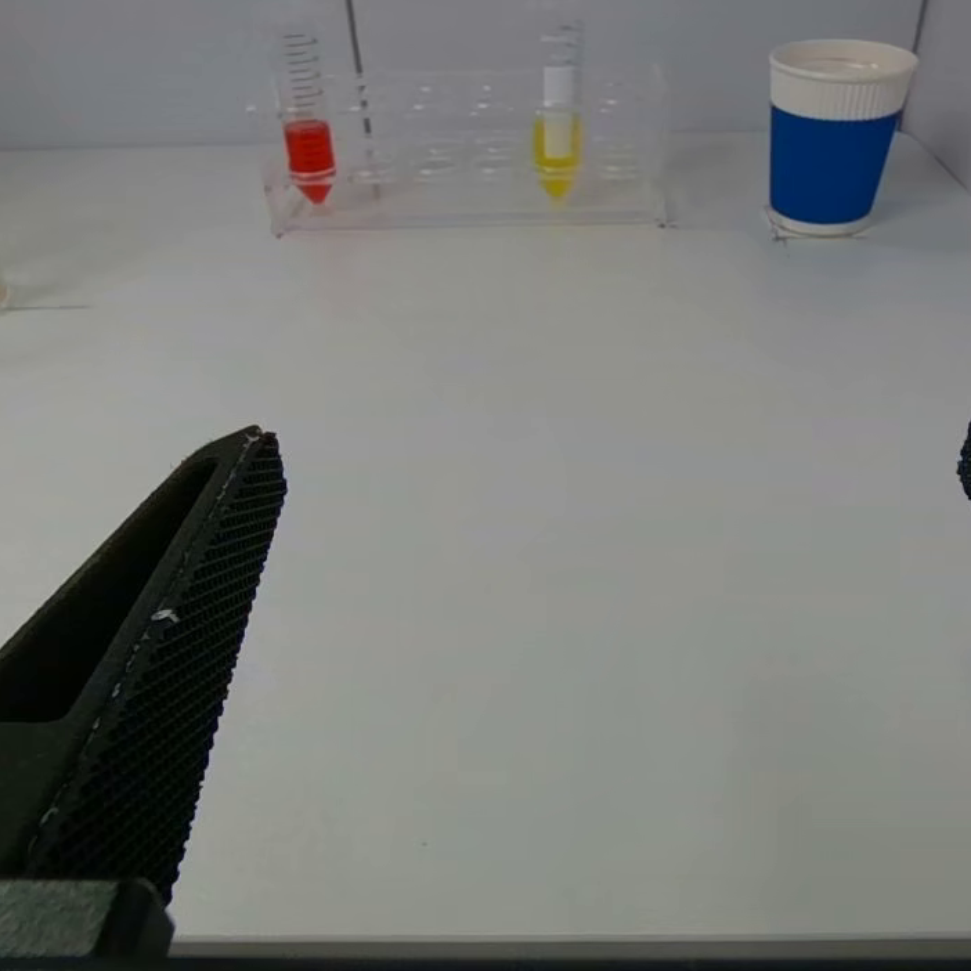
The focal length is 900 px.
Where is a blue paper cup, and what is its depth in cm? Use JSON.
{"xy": [838, 80], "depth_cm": 45.5}
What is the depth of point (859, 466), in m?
0.349
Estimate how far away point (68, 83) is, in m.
0.651
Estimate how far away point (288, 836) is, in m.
0.233
